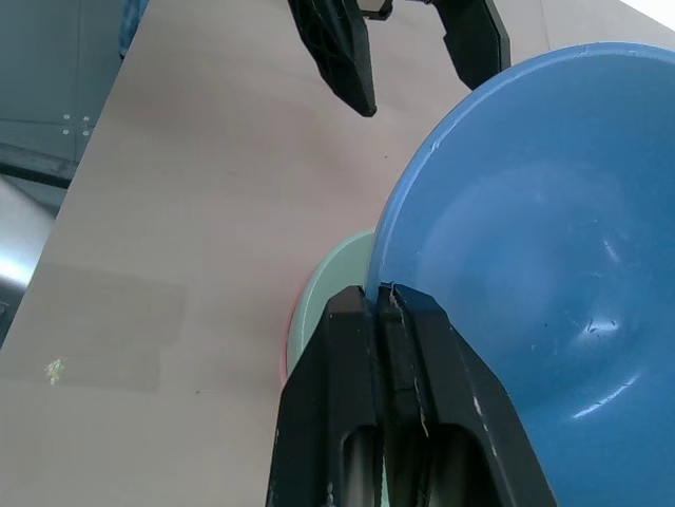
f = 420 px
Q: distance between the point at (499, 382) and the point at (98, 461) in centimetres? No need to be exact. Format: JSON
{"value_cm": 21}
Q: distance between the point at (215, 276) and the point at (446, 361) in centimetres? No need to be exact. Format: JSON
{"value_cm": 20}
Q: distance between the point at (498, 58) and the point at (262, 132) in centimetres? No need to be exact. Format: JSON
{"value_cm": 16}
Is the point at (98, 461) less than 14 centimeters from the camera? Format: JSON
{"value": false}
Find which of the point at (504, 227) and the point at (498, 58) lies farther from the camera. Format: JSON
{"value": "point at (498, 58)"}
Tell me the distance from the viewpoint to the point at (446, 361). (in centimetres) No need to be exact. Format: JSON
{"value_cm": 7}
